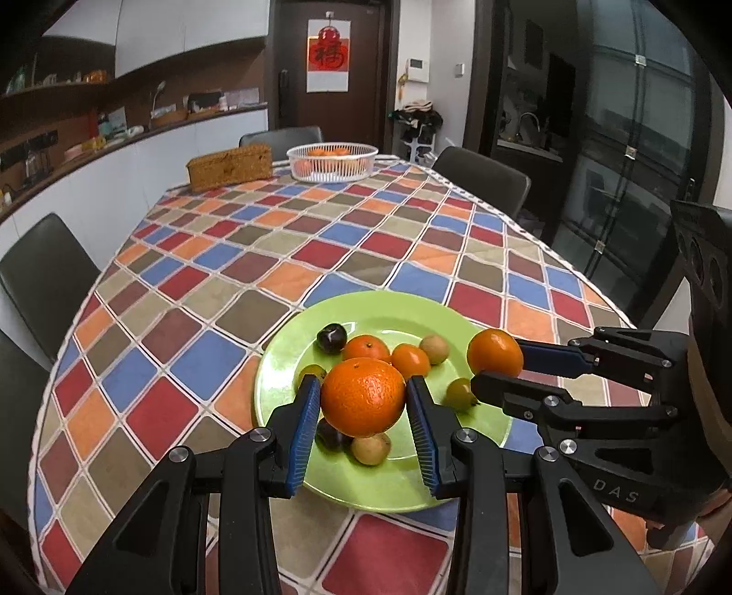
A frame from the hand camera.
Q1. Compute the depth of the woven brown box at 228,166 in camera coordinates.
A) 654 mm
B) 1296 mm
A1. A

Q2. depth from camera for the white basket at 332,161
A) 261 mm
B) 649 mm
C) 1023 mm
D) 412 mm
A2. B

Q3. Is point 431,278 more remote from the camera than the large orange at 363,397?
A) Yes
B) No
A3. A

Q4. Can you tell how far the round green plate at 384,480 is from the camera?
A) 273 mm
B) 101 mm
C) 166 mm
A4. C

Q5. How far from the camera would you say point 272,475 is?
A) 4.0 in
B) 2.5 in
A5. B

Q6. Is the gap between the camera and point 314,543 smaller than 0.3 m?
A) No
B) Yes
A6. B

